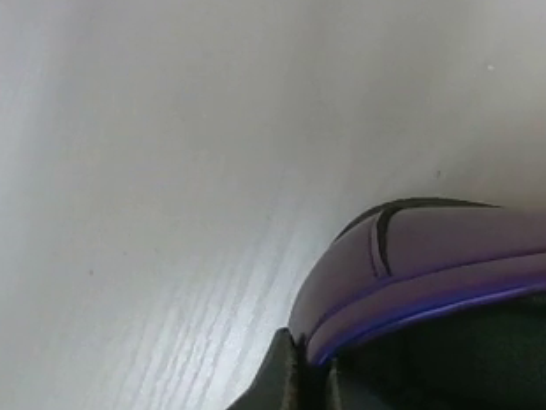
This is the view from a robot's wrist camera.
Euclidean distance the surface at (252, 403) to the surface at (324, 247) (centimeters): 12.5
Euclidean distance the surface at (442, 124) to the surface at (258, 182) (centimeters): 6.2
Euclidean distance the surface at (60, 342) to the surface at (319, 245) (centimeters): 10.2
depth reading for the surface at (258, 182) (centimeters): 22.8
